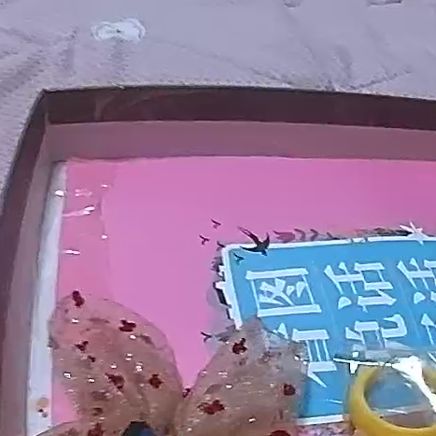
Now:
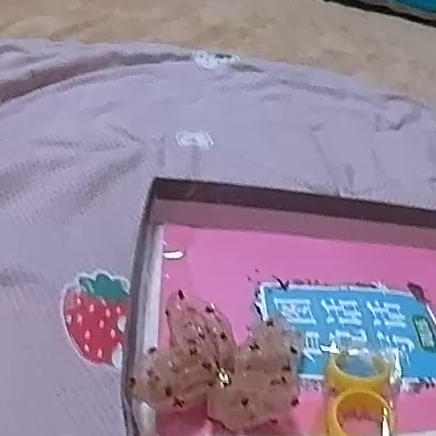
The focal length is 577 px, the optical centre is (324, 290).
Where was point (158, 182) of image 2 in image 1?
[49, 97]
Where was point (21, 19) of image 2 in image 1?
out of view
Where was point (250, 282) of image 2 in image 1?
[206, 245]
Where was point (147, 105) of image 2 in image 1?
out of view
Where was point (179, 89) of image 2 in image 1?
out of view
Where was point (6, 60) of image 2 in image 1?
out of view
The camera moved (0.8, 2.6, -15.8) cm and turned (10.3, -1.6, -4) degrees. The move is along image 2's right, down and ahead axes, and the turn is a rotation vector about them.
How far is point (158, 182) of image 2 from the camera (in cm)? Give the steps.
In image 1: (49, 97)
Lens distortion: too large to triangulate
Depth by eye: about 39.8 cm
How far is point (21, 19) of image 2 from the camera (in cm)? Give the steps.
In image 1: out of view, so can't triangulate
Depth by eye: about 71.6 cm
